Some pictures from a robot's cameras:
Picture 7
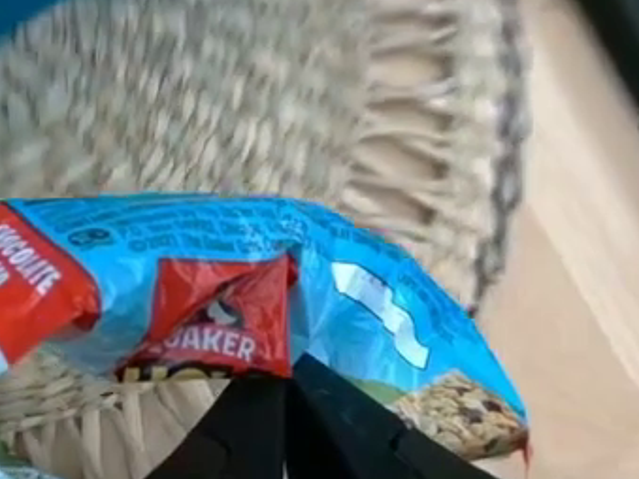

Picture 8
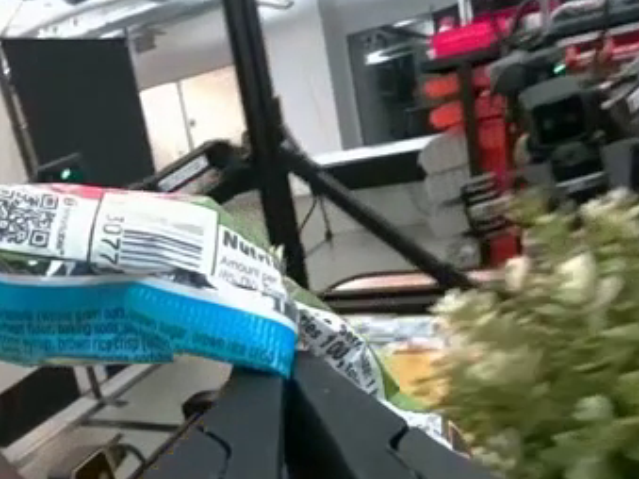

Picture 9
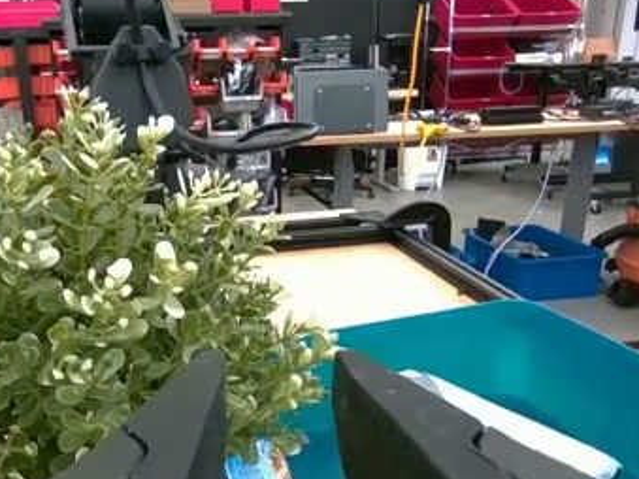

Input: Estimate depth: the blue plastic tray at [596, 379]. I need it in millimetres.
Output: 397 mm
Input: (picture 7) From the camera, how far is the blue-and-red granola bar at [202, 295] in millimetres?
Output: 88 mm
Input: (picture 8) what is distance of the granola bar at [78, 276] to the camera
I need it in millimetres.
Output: 86 mm
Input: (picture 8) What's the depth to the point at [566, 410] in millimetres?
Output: 164 mm
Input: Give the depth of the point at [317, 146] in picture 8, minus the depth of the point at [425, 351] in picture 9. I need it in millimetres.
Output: 4433 mm
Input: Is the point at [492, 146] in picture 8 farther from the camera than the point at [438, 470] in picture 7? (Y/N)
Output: Y
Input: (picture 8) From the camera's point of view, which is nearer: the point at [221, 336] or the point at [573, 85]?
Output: the point at [221, 336]
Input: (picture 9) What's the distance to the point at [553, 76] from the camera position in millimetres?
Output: 3124 mm
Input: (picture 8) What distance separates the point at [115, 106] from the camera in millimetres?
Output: 2680 mm
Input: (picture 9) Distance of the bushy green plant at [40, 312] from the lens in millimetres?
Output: 159 mm
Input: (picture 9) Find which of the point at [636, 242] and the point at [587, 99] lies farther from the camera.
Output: the point at [587, 99]
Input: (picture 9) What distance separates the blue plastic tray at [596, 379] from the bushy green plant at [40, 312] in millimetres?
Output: 347 mm
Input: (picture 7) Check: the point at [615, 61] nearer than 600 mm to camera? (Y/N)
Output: Y
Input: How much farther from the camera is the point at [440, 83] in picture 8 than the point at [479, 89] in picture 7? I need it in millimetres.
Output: 2281 mm
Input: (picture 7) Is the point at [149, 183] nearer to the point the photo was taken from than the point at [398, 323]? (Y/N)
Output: N
